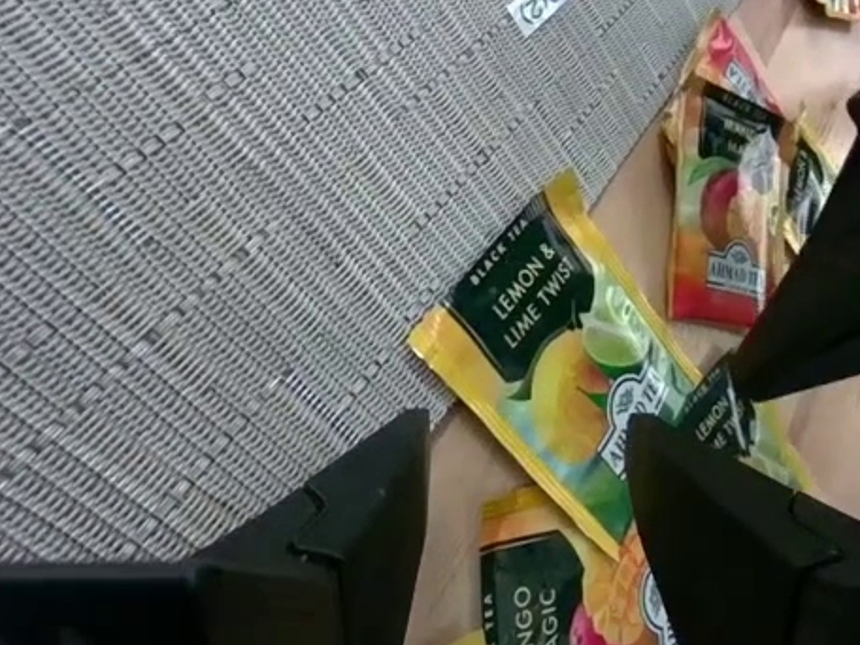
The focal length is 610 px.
Forward gap along the gripper's pointing direction between gripper tips and the yellow lemon-and-lime packet at (559, 351)?
A) 4.3 centimetres B) 2.2 centimetres C) 0.6 centimetres D) 1.1 centimetres
A
Give the horizontal offset in the image from the fingertips to the yellow lemon-and-lime packet at (559, 351).
right 0.8 centimetres
My hand camera: how far up or down to the yellow lemon-and-lime packet at (559, 351) from my aim?
up 0.1 centimetres
